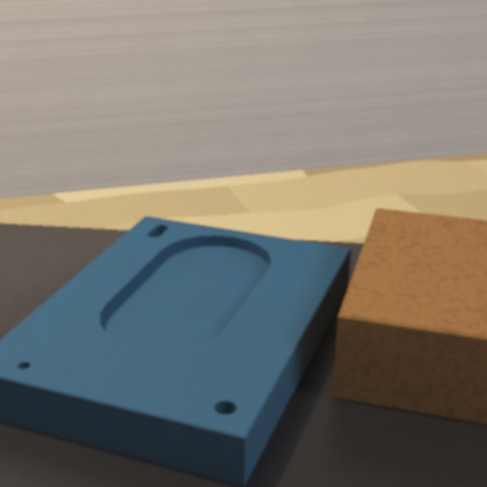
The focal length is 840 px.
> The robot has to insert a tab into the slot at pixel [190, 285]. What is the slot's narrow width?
5 centimetres
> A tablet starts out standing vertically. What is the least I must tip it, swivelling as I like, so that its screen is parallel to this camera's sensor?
25 degrees
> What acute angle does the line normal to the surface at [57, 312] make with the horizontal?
90 degrees
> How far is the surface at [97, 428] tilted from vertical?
0 degrees
